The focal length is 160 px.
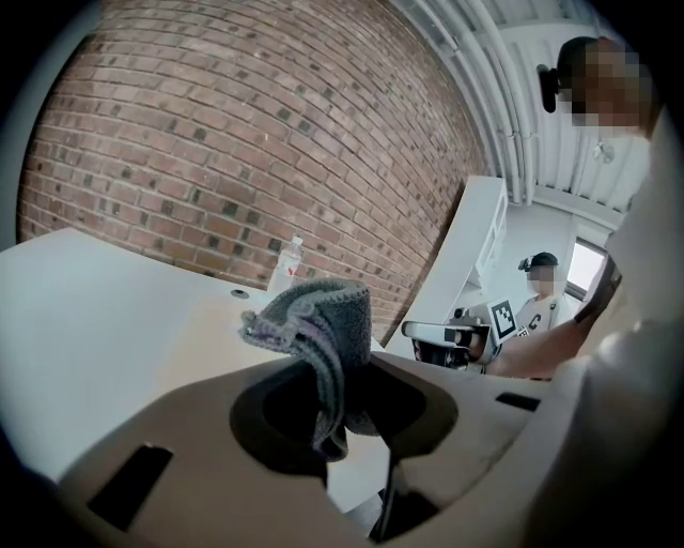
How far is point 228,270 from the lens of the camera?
0.492 metres

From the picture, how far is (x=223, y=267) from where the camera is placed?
48.1cm

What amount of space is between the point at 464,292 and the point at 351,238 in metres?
1.298

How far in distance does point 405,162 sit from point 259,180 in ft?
2.227

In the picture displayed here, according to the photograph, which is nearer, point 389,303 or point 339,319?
point 339,319

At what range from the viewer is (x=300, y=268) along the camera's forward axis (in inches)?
24.80

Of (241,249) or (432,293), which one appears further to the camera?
(432,293)

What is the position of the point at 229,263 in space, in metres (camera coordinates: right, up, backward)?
(-0.379, 0.037, -0.487)

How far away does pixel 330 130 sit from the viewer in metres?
0.467

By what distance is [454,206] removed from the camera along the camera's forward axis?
3.385ft

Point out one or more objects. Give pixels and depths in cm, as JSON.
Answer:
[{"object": "bunched grey woven cloth", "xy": [317, 321], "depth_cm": 7.4}]

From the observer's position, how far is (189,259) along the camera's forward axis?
412mm

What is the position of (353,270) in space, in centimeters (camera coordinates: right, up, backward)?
(6.2, 2.1, -76.9)

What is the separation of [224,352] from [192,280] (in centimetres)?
28.6

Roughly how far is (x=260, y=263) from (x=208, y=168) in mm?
354

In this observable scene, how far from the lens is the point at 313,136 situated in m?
0.453

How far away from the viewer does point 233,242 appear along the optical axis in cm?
47.1

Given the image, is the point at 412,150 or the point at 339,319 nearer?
the point at 339,319
